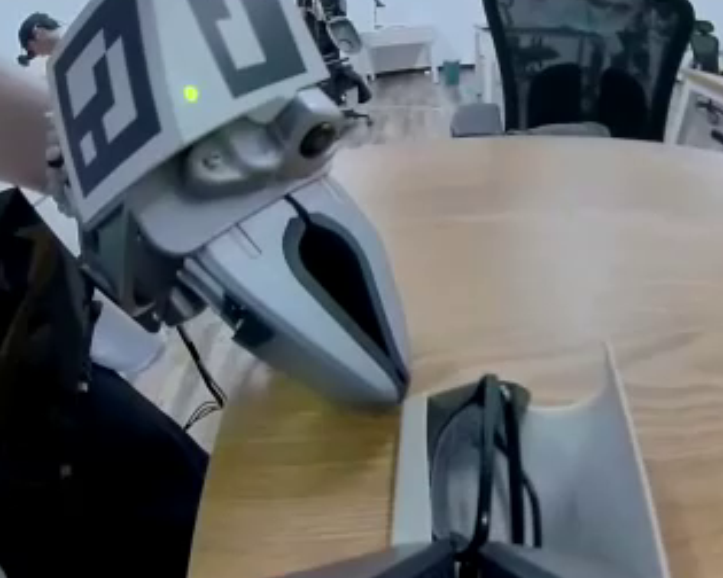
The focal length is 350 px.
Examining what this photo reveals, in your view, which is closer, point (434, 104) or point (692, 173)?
point (692, 173)

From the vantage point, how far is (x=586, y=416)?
0.433 ft

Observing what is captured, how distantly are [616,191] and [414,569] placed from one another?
353 millimetres

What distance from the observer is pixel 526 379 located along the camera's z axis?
158mm

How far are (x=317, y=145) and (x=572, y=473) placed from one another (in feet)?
0.60

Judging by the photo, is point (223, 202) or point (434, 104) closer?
point (223, 202)

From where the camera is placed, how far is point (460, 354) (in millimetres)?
182

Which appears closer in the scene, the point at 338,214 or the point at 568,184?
the point at 338,214

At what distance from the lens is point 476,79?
3740 mm

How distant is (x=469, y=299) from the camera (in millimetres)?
212

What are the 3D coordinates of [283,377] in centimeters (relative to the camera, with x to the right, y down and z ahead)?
(-4.8, 5.0, 20.6)

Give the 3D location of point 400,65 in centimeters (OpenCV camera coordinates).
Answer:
(34.3, -292.7, 433.6)

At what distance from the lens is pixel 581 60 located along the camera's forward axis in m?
0.67

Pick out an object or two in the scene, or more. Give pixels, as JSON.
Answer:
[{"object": "black glasses", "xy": [483, 434]}, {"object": "open white glasses case", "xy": [602, 448]}]

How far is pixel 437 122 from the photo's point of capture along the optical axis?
2.85 meters

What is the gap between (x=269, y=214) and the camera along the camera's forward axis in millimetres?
149

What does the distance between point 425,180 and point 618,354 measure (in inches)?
10.22

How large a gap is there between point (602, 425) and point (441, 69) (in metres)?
4.80
